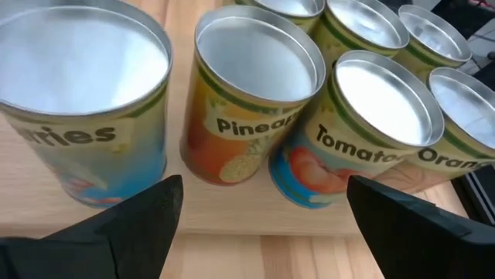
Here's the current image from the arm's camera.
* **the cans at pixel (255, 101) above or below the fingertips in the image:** above
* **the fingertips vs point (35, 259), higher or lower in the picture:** higher
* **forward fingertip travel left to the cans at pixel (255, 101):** 8 millimeters
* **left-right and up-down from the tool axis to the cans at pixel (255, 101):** 6 millimeters left and 34 millimeters up
